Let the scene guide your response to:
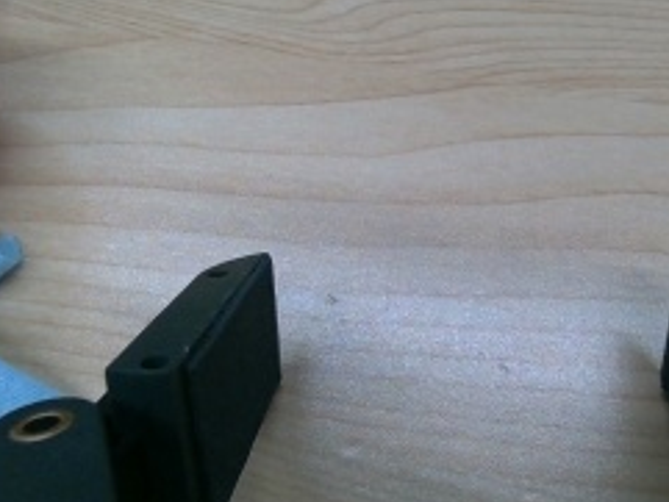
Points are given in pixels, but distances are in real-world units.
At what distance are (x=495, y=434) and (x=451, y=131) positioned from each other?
0.212 feet

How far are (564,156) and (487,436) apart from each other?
2.41 inches

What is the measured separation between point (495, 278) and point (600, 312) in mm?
20

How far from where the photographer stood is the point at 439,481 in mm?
92

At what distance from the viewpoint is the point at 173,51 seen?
0.150m

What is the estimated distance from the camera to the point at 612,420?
93mm

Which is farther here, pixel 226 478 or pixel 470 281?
pixel 470 281

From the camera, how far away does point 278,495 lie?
9.5 cm

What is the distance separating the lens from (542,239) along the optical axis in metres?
0.112

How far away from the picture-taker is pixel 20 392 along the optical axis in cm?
9.9

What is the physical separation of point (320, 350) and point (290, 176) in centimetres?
3.9

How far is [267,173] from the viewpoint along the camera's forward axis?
12.8 centimetres

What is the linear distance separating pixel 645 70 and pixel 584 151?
0.030 metres

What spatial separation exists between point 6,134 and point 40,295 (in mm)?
43

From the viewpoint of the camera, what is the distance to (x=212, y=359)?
0.068 meters

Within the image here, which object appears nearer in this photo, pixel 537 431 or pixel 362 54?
pixel 537 431

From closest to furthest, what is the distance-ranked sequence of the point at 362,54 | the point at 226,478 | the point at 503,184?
the point at 226,478 → the point at 503,184 → the point at 362,54

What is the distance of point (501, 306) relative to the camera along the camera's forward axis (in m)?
0.106

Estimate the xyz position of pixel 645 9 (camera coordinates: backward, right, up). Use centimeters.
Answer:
(-14.2, 7.7, 6.0)

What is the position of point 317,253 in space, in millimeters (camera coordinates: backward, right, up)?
(-116, -3, -1)

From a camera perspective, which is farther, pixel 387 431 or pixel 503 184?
pixel 503 184

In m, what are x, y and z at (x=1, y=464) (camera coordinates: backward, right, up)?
(-0.056, -0.029, -0.019)

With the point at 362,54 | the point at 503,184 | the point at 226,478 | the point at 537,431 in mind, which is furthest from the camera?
the point at 362,54
